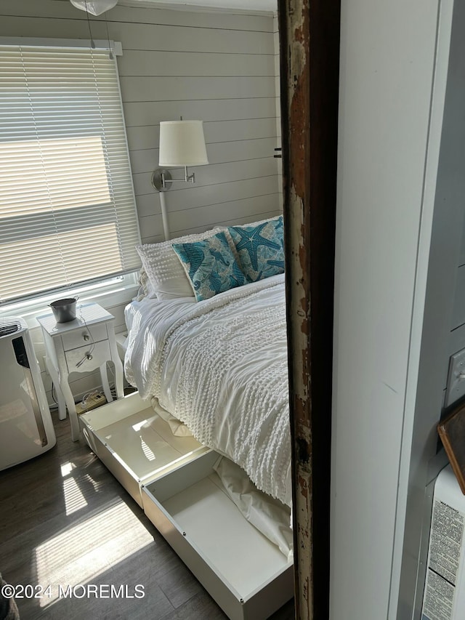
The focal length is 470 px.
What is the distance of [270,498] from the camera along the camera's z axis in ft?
6.38

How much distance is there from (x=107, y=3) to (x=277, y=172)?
180 cm

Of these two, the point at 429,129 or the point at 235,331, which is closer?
the point at 429,129

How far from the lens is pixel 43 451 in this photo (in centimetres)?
258

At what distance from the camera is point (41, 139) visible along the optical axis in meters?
2.68

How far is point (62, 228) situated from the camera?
286 cm

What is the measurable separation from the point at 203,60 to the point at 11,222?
5.54ft

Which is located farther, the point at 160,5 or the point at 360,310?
the point at 160,5

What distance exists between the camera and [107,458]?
233 cm

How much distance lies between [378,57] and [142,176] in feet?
8.68

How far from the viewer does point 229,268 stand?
2.90 meters

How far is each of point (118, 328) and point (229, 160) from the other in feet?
4.85

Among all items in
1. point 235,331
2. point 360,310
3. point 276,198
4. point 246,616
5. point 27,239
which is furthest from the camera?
point 276,198

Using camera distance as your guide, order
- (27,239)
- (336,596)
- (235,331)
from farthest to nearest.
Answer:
1. (27,239)
2. (235,331)
3. (336,596)

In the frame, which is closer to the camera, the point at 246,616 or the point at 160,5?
the point at 246,616

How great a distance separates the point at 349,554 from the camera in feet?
2.88

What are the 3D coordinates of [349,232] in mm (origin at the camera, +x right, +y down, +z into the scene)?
(178, -117, 708)

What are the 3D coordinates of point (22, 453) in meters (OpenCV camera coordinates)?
(-1.12, 0.77, 2.49)

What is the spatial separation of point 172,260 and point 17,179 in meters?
0.99

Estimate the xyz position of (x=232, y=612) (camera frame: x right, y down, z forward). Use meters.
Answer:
(0.00, 1.00, 1.55)

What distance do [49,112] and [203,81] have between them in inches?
43.3

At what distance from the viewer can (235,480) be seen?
81.0 inches

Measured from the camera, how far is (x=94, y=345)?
2.69m
